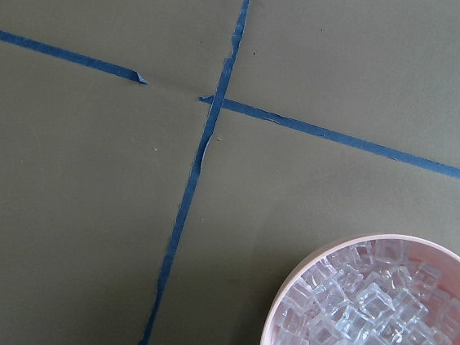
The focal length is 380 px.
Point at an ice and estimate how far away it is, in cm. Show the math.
Pixel: (390, 250)
Opposite edges: (375, 251), (408, 251)
Size in pixels = 408 - 375 = 33 px
True size ≈ 2.8 cm
Distance = focal length × true size / size in pixels = 380 × 2.8 / 33 = 32.2 cm
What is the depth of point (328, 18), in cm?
39.1
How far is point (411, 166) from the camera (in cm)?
39.6
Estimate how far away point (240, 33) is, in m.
0.39
